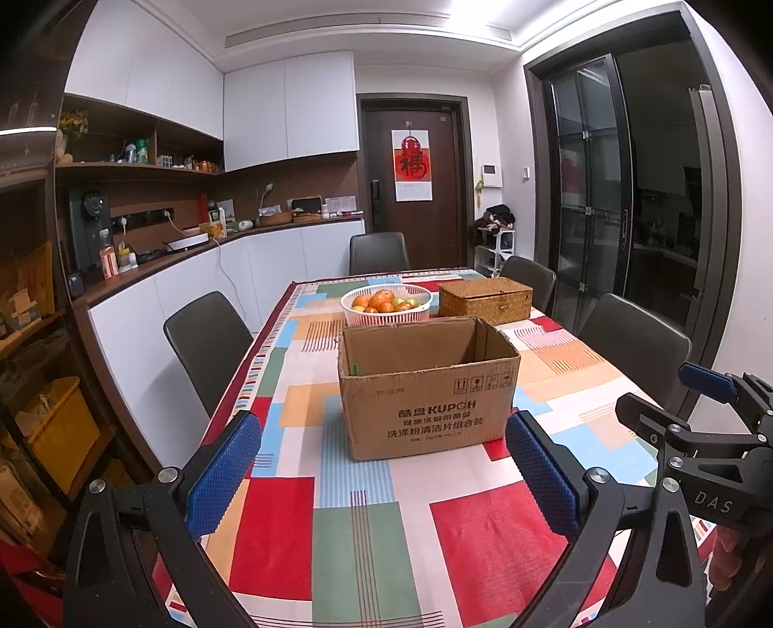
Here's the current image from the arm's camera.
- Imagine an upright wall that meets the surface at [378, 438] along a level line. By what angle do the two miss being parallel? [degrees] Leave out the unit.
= 1
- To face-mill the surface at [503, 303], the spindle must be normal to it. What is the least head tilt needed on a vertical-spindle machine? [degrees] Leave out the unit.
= 87
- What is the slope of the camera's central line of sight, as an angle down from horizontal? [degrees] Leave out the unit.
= 22
